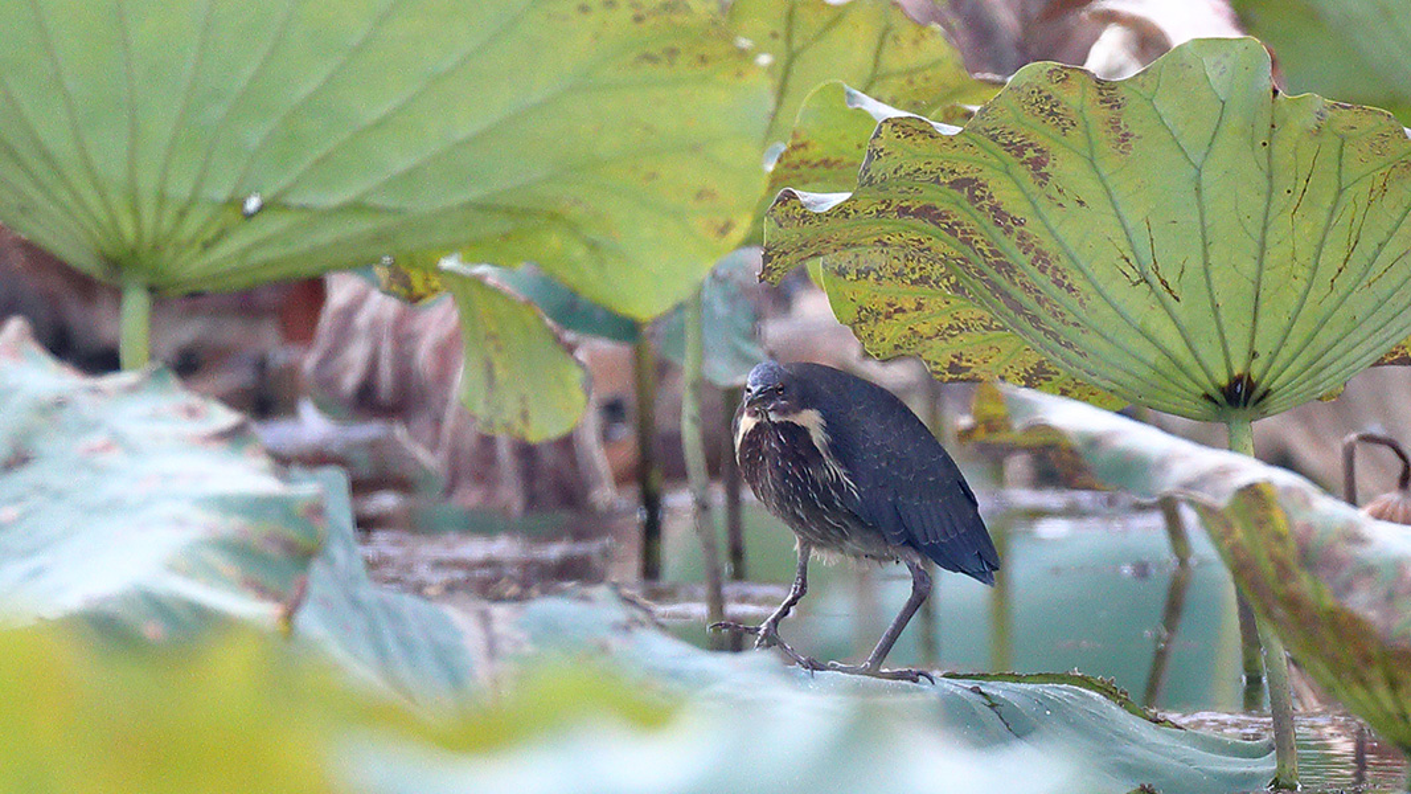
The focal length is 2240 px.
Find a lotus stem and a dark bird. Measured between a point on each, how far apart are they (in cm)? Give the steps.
Lotus stem: pixel (1272, 654), depth ≈ 153.6 cm
Dark bird: pixel (854, 488), depth ≈ 177.2 cm
Gap across the image ≈ 29.1 cm
Depth gap = 177.2 - 153.6 = 23.6 cm
Total distance = sqrt(gap across the image^2 + depth gap^2) = sqrt(29.1^2 + 23.6^2) = 37.5 cm
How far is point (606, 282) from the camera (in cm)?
194.0
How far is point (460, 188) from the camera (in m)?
1.738
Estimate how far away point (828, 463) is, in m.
1.779
